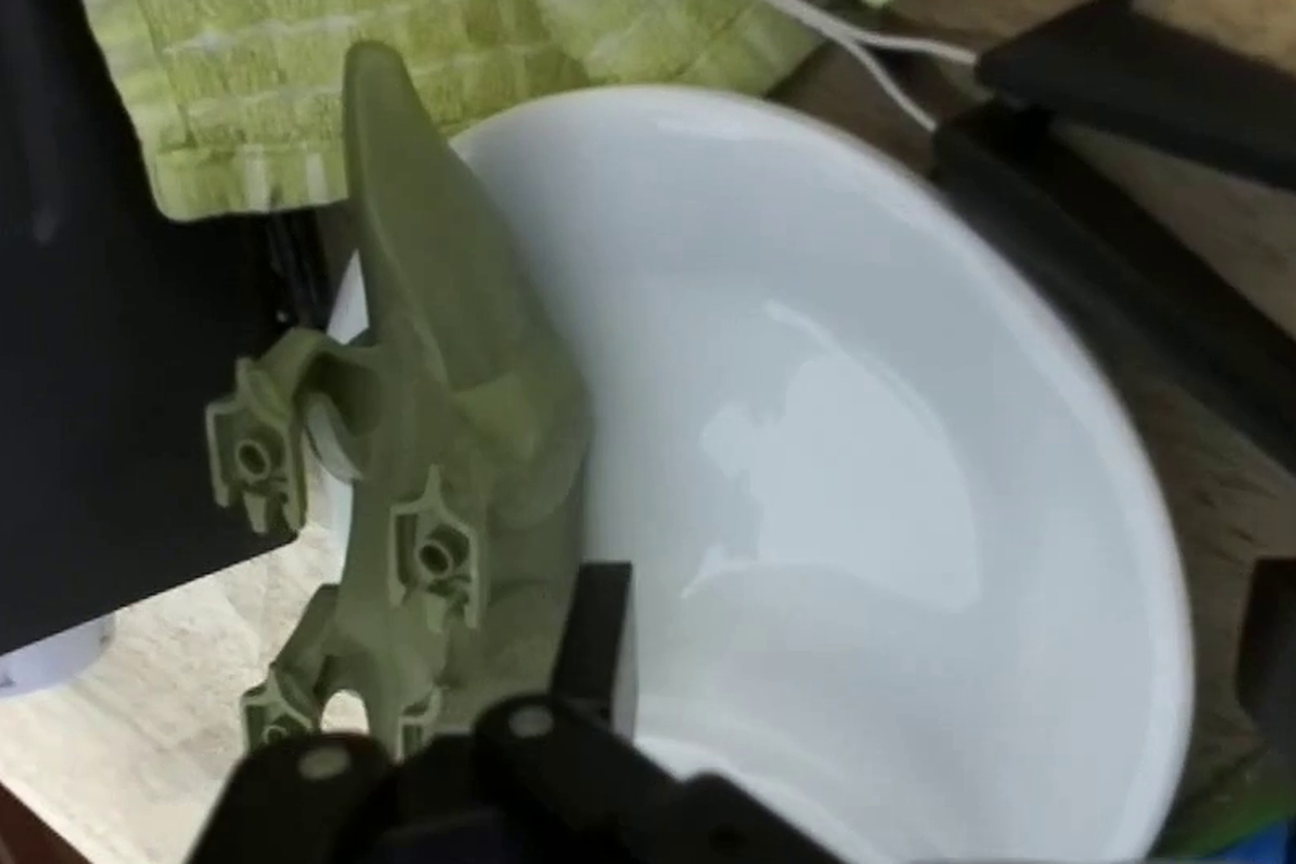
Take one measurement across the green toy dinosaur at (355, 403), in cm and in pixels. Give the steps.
Physical span: about 5.8 cm
Edge pixels: (207, 423), (576, 375)
Apparent span = sqrt((576 - 207)^2 + (423 - 375)^2) = 372 px
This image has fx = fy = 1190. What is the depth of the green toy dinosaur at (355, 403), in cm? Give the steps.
Depth = focal length * physical span / apparent span = 1190 * 5.8 / 372 = 18.6 cm
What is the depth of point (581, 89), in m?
0.176
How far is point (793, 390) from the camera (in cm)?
19.4
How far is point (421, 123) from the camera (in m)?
0.169
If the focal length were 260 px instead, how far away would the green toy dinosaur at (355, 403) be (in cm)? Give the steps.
Depth = focal length * physical span / apparent span = 260 * 5.8 / 372 = 4.1 cm
